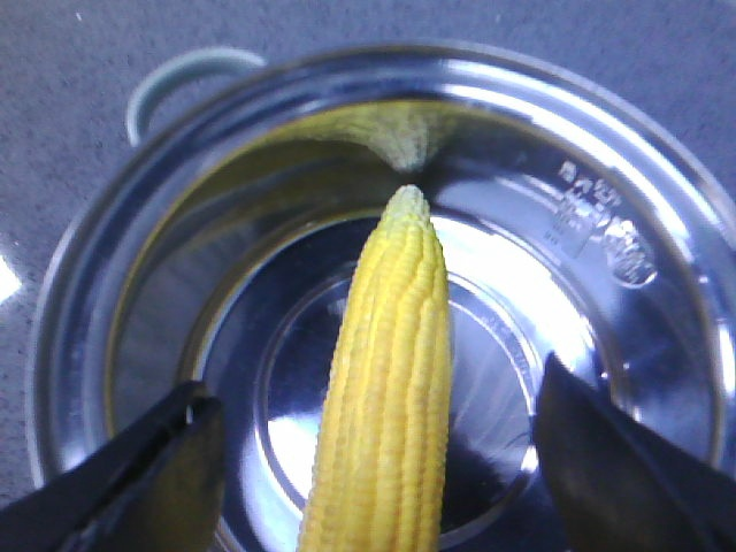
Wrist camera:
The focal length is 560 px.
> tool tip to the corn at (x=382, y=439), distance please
3.5 in.
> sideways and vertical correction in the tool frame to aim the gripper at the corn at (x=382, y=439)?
0.1 in to the right, then 2.3 in down.
